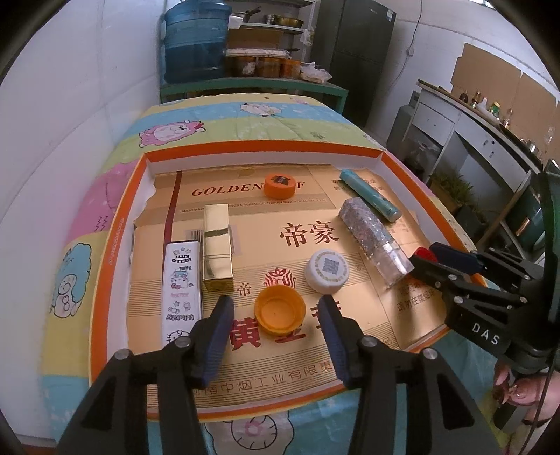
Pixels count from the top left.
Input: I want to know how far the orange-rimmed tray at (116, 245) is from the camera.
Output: The range from the camera to the orange-rimmed tray at (116, 245) is 12 centimetres.
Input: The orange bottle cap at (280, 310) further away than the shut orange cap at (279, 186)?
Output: No.
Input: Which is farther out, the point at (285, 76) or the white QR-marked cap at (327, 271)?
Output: Comparing how far the point at (285, 76) and the white QR-marked cap at (327, 271) are from the camera, the farther is the point at (285, 76).
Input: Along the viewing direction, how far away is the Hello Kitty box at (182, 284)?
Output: The distance between the lens and the Hello Kitty box at (182, 284) is 12 centimetres.
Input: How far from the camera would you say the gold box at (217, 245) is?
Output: The camera sees the gold box at (217, 245) at a depth of 13 centimetres.
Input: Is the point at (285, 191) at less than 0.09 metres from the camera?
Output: No.
